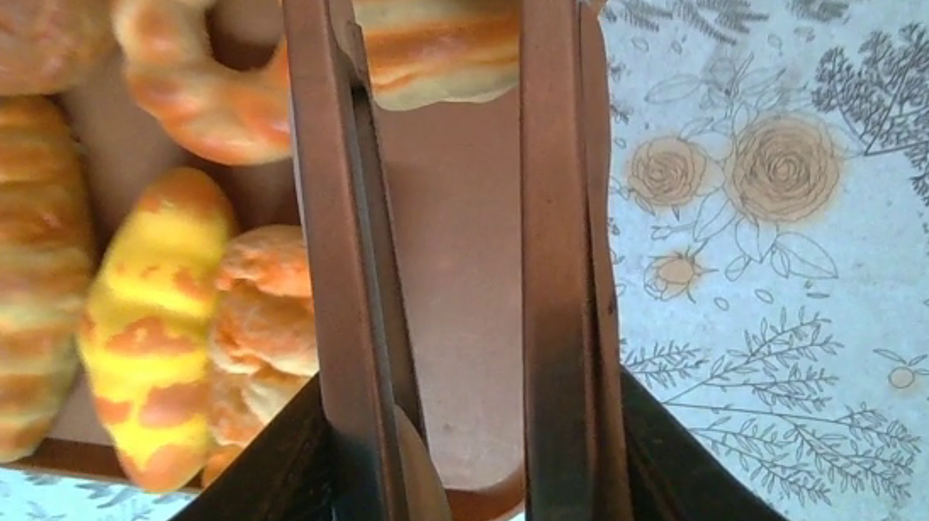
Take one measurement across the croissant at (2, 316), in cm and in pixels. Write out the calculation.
Actual size ≈ 15.4 cm
Edges: (2, 100), (2, 464)
Apparent size = 464 - 100 = 364 px
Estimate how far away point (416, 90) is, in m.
0.134
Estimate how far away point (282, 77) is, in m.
0.237
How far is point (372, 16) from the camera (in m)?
0.124
